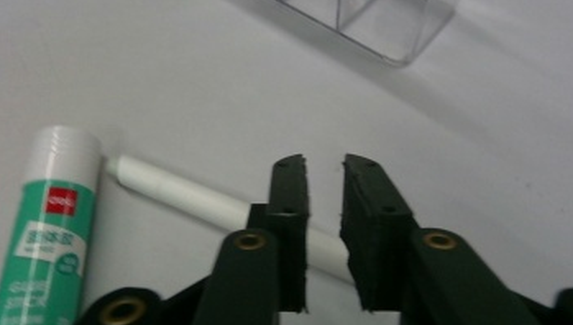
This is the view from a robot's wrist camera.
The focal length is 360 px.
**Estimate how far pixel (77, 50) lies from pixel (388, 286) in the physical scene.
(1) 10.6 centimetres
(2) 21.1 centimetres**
2

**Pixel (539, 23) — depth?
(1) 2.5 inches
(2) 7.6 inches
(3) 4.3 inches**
2

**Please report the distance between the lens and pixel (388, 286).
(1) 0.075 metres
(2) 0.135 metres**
1

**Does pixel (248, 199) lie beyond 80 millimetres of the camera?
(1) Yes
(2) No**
1

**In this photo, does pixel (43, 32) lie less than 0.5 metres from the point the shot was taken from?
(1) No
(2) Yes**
2

